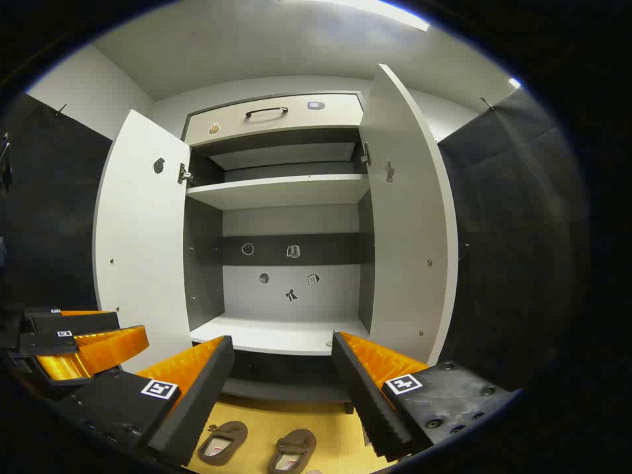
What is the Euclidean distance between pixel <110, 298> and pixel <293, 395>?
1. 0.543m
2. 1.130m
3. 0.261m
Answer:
1
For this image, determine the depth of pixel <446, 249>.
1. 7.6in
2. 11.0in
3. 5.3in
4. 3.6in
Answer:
1
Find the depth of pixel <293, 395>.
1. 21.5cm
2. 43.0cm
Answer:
2
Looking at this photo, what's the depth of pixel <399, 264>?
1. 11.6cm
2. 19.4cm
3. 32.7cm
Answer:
3
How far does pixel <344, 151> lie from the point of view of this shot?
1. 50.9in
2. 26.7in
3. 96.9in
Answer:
2
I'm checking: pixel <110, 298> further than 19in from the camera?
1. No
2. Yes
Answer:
1
